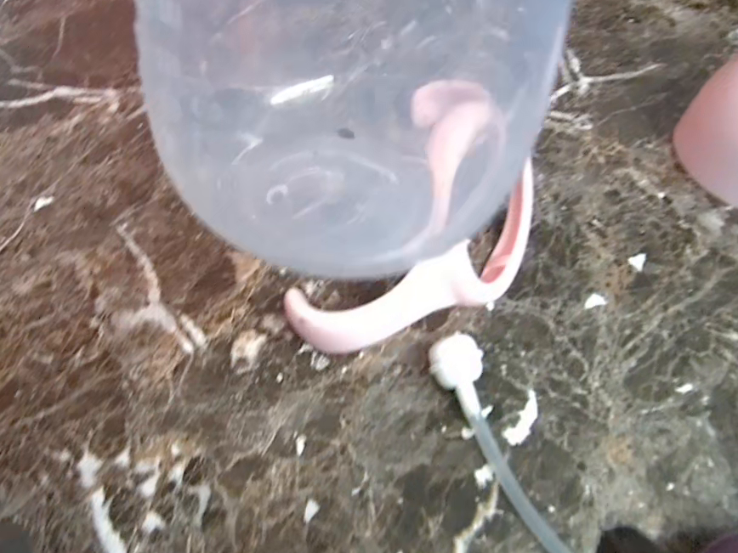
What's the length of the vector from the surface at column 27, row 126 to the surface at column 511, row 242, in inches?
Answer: Straight line: 9.5 in.
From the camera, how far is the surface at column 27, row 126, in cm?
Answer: The camera is 27.1 cm from the surface at column 27, row 126.
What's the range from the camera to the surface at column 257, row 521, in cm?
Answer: Approximately 19.0 cm.
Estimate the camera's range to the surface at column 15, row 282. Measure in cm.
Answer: Estimated at 22.7 cm.
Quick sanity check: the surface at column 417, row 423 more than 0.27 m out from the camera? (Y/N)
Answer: N
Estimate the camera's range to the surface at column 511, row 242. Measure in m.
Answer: That's 0.243 m.
